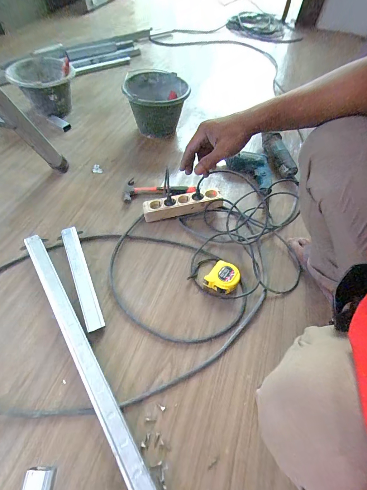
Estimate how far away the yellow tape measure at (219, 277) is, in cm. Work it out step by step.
Edges: (205, 275), (235, 290)
True size ≈ 8.8 cm
Size in the image = √((235 − 205)² + (290 − 275)²) = 34 px
Focal length ≈ 260 px
Depth = focal length × true size ÷ size in the image = 260 × 8.8 ÷ 34 = 67.3 cm
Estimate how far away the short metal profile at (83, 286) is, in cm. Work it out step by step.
Edges: (67, 228), (96, 330)
True size ≈ 27.7 cm
Size in the image = √((96 − 67)² + (330 − 228)²) = 106 px
Depth = focal length × true size ÷ size in the image = 260 × 27.7 ÷ 106 = 67.9 cm
